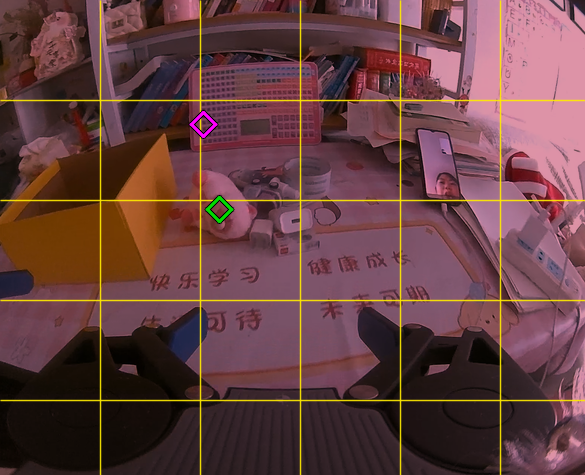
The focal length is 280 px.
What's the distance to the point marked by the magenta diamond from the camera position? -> That's 609 millimeters.
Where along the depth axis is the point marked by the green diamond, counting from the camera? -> 339 millimeters from the camera.
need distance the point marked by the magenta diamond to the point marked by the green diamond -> Around 378 millimeters.
